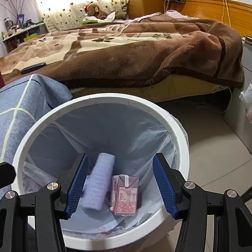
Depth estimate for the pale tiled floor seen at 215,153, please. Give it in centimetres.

around 71.9 centimetres

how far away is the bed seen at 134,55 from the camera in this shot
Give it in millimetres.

around 570 millimetres

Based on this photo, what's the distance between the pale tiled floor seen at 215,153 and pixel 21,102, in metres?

around 0.879 metres

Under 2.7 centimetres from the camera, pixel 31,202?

nope

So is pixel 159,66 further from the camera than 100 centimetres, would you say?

nope

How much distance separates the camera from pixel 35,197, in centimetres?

around 6.3 centimetres

